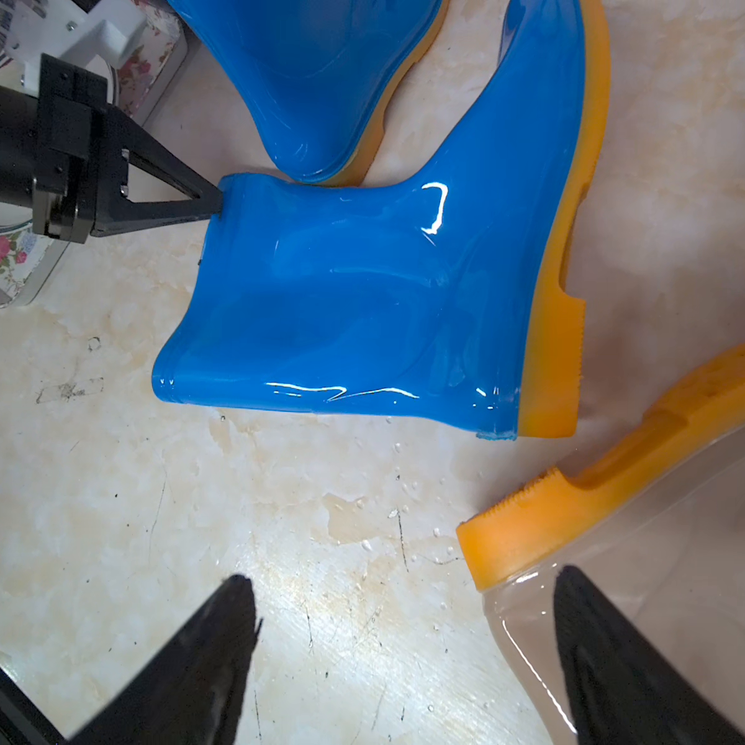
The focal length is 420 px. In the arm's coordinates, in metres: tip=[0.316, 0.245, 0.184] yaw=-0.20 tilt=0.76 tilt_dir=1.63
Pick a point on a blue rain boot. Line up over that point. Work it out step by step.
Blue rain boot: at (371, 297)
Going straight down, the gripper lands at: (463, 533)
Gap right in the picture ≈ -0.053 m
Gap up in the picture ≈ 0.124 m
Picture right, in the arm's axes = (cos(yaw), sin(yaw)) = (cos(-0.20), sin(-0.20)) = (0.980, -0.199)
Picture up, in the arm's axes = (-sin(yaw), cos(yaw)) = (0.199, 0.980)
Move = gap right * picture right + gap up * picture up = -0.053 * (0.980, -0.199) + 0.124 * (0.199, 0.980) = (-0.027, 0.132) m
Goal = tip + move = (0.316, 0.245) + (-0.027, 0.132) = (0.289, 0.377) m
Distance to move = sqrt((-0.027)^2 + 0.132^2) = 0.135 m
Lined up before moving (within 0.02 m)? 0.135 >= 0.02, so no
